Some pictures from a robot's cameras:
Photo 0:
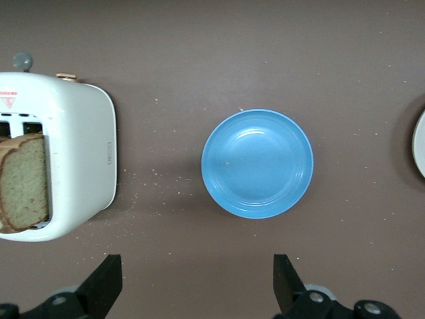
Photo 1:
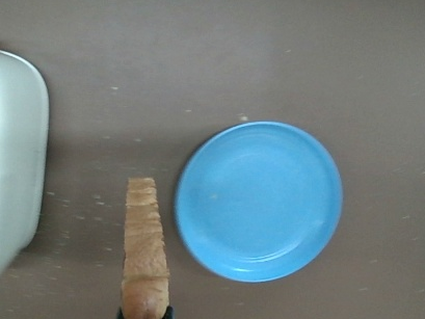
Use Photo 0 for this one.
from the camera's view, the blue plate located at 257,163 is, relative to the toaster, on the right.
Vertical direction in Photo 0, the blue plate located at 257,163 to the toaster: up.
